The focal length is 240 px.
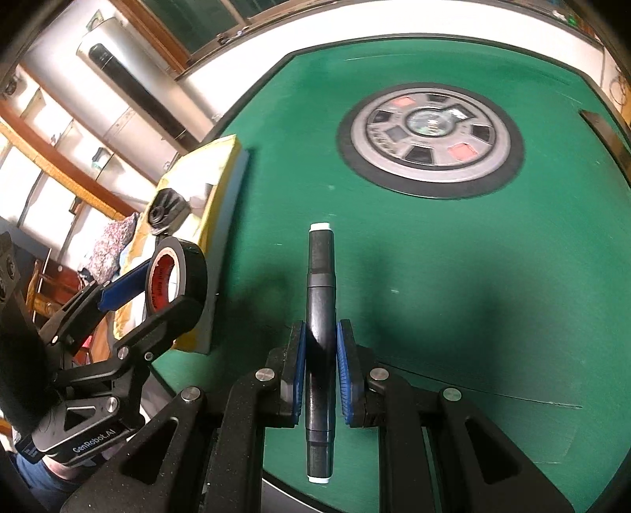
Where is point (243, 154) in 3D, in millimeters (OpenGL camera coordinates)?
(-103, 157, -303)

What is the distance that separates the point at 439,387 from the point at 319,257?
0.117 meters

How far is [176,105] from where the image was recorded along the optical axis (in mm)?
1158

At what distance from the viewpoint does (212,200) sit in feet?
0.777

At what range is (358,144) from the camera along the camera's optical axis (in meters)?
0.239

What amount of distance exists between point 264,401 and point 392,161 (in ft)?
0.739

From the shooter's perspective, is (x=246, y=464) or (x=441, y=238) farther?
(x=441, y=238)

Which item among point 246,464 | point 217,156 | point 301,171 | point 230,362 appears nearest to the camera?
point 246,464

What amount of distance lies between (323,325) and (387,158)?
181 mm

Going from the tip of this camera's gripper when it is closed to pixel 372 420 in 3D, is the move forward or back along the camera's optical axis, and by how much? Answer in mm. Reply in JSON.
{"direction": "back", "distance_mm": 61}

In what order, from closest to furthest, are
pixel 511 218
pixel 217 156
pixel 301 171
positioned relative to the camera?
pixel 511 218
pixel 301 171
pixel 217 156

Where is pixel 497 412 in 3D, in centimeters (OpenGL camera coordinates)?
(12.1, -9.8, -10.6)

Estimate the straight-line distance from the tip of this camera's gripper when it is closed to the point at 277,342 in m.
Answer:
0.074

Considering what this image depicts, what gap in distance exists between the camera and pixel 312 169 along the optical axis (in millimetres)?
251

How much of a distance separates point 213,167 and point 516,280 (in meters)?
0.374

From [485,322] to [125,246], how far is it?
5.384ft

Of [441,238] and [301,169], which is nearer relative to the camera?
[441,238]

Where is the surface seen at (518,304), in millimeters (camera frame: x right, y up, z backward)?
(144, -27, -127)

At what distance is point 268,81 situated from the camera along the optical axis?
0.445 meters

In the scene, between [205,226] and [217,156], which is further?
[217,156]

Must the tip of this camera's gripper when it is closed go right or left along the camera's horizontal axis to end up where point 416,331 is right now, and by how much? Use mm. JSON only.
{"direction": "right", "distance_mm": 67}

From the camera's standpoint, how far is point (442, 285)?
158mm

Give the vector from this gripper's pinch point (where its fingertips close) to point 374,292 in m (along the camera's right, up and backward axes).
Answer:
(0.041, 0.018, -0.047)

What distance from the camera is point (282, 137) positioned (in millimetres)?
303

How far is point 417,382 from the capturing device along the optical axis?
0.456 feet

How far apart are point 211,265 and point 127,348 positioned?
161 mm

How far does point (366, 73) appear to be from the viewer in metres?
0.306
